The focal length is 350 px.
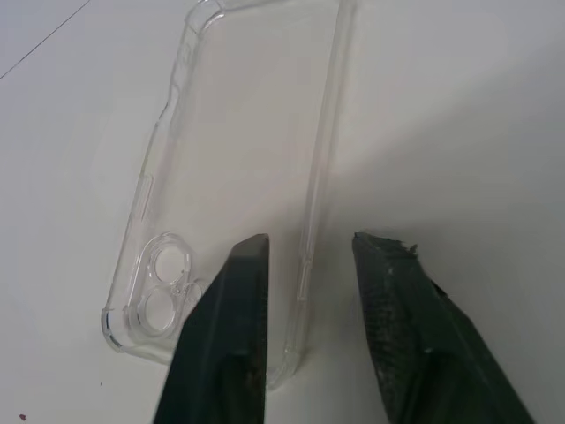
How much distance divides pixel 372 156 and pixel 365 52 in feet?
0.136

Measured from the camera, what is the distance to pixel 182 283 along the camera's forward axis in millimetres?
135

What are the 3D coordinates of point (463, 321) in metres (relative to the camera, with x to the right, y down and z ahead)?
(0.033, 0.020, 0.063)

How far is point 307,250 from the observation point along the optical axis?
113mm

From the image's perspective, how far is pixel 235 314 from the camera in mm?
64

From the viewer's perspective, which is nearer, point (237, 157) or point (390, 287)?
point (390, 287)

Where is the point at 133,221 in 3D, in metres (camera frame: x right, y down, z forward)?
(-0.066, 0.004, 0.154)

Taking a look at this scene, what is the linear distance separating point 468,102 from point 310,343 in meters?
0.087

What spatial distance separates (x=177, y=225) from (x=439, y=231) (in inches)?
3.86

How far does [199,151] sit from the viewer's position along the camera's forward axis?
0.486 ft

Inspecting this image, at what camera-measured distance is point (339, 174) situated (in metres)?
0.117

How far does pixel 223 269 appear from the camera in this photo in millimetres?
75

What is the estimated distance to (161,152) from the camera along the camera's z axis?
0.158 meters

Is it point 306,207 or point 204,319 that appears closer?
point 204,319

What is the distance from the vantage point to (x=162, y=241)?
5.68 inches

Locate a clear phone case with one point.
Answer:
(238, 159)

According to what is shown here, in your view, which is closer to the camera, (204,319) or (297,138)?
(204,319)

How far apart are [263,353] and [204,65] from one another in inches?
5.37
